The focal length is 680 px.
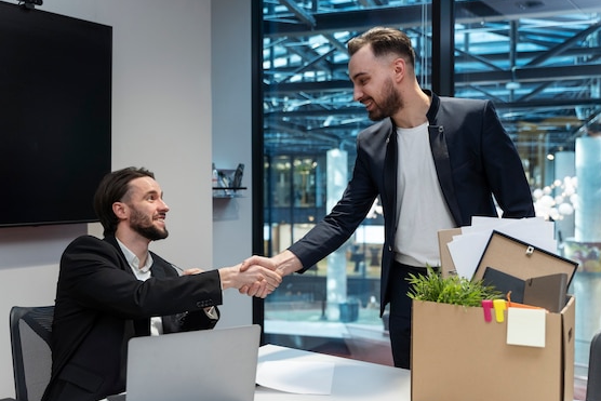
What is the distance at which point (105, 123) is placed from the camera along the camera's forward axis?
3.03 metres

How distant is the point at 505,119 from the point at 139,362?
105 inches

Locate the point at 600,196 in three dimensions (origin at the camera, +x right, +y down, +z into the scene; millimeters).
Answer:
(1451, -21, 3289)

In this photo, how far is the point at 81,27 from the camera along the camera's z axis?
2.91 m

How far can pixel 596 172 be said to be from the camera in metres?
3.30

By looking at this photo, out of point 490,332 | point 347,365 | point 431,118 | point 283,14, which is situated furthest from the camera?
point 283,14

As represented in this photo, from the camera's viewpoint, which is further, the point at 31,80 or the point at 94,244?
the point at 31,80

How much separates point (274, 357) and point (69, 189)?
4.51ft

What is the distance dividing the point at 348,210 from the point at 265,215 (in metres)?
2.00

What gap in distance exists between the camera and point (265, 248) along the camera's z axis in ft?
14.3

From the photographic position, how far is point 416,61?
12.1 feet

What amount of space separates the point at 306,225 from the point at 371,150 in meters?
1.96

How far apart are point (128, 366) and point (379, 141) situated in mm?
1237

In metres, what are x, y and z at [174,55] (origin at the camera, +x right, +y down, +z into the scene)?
(-0.66, -0.76, 3.54)

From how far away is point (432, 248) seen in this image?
2.16 m

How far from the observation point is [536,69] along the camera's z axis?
345cm

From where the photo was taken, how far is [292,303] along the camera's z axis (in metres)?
4.29

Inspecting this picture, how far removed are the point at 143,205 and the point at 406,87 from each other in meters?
0.99

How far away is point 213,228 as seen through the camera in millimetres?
4132

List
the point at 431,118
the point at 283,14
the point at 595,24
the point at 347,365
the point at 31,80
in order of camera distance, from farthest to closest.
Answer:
the point at 283,14, the point at 595,24, the point at 31,80, the point at 431,118, the point at 347,365

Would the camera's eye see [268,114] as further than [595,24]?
Yes

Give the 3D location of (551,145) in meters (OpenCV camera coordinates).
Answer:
(1.26, -0.28, 3.40)

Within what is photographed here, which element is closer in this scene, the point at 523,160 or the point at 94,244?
the point at 94,244
